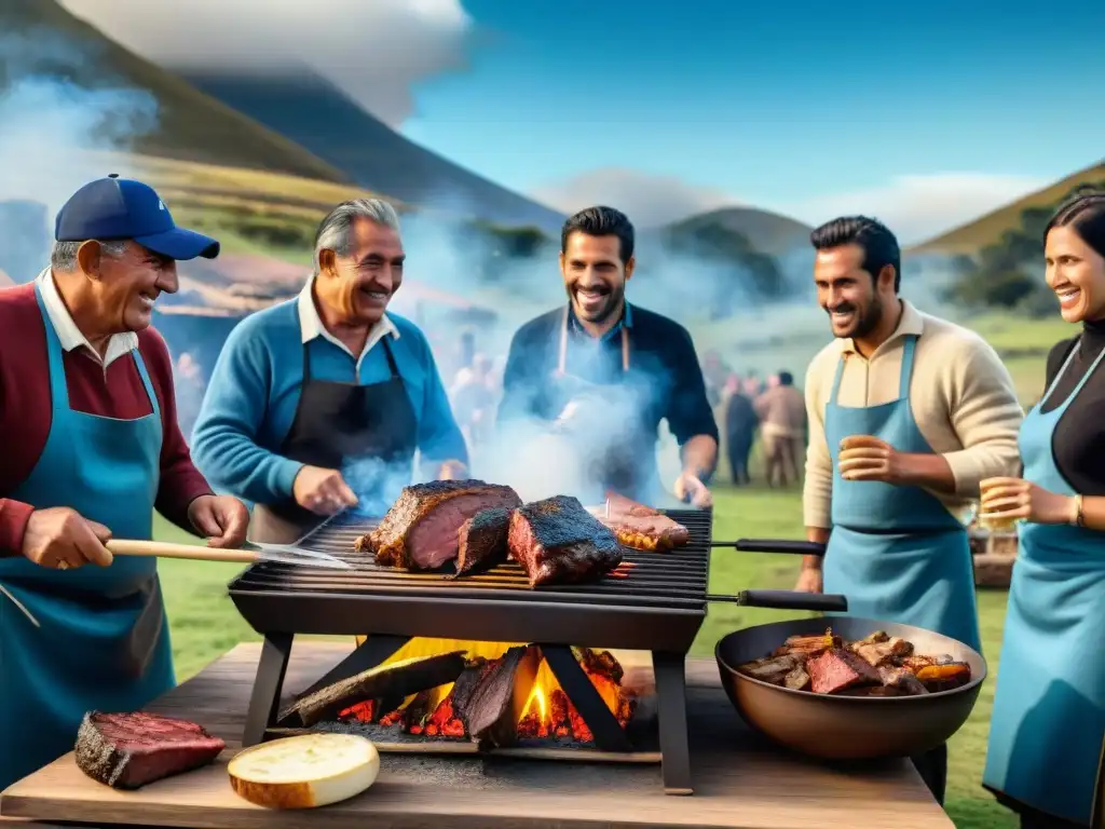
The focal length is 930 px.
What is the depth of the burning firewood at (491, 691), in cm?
263.7
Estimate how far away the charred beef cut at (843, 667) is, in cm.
248.0
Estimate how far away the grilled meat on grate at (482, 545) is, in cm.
266.2
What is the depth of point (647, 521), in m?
3.07
